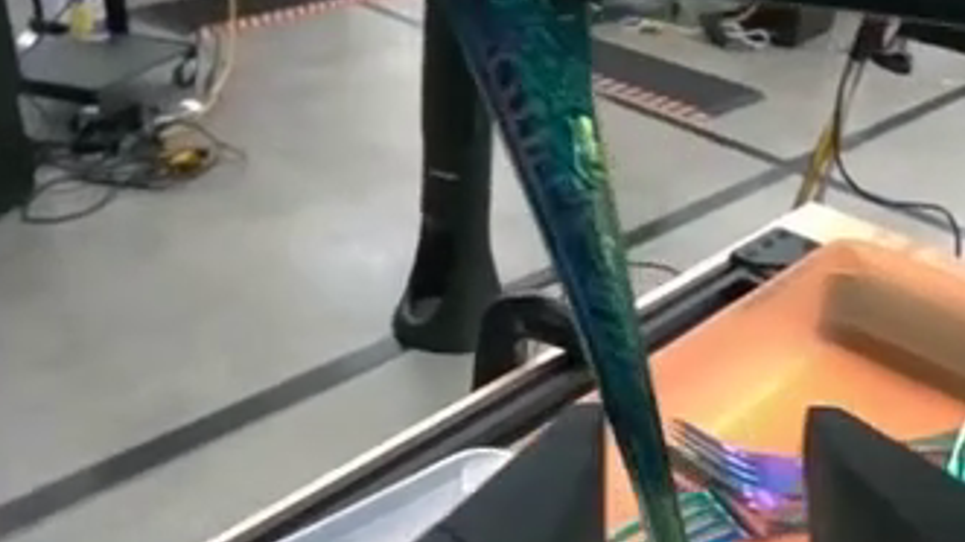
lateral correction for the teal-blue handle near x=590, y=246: left
